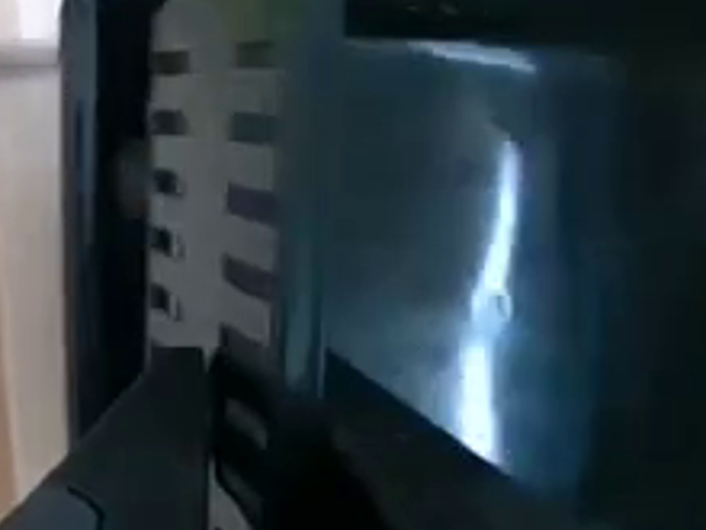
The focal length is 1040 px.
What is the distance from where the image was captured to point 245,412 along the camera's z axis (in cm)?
9.2

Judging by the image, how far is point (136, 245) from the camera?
0.149 meters

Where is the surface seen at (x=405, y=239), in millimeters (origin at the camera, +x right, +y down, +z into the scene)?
(8, -5, 188)

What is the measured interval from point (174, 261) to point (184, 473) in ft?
0.147

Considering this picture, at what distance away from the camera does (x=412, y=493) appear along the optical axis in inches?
2.97

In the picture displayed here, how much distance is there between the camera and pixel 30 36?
243mm

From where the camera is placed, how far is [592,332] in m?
0.208

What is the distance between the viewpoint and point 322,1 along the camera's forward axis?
0.088m

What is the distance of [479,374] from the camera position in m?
0.198

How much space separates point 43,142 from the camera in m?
0.241

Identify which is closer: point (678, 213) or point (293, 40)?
point (293, 40)

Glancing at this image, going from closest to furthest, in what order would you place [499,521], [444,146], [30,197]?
[499,521], [444,146], [30,197]

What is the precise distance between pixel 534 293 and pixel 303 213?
0.399ft

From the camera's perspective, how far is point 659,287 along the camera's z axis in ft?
0.702

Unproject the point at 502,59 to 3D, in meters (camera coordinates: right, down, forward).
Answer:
(0.025, -0.037, 0.193)

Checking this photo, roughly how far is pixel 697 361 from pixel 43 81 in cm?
15.4

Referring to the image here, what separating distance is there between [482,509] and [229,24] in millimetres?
54

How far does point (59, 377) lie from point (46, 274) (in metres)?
0.024

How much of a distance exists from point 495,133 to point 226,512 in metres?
0.115

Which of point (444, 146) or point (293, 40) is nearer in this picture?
point (293, 40)

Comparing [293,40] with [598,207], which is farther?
[598,207]

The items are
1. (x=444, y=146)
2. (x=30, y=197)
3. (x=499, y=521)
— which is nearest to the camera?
(x=499, y=521)

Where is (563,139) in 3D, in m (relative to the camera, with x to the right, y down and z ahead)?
(0.037, -0.023, 0.201)
